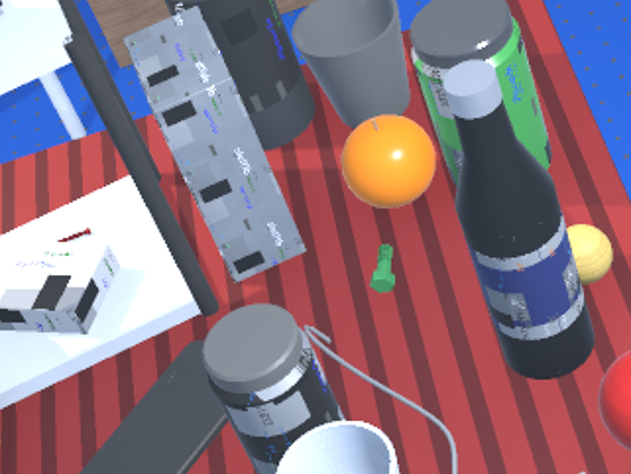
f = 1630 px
(1) The surface at <236, 2> and the phone at <154, 443>: distance?
Solution: 32.4cm
(2) How far back from the lens is the phone at <154, 443>?
Solution: 108.2cm
(3) The box at <215, 142> and the surface at <388, 85>: distance?
Solution: 18.5cm
(4) Which object, the box at <215, 142> or the surface at <138, 109>, has more distance to the camera?
Solution: the surface at <138, 109>
(5) Which one's nearer, the surface at <498, 262> or the surface at <236, 2>?
Solution: the surface at <498, 262>
(6) Who is nearer to the camera, the surface at <468, 99> or the surface at <388, 85>?
Solution: the surface at <468, 99>
(7) what is distance of the surface at <447, 276> to the camera
Solution: 112.0cm
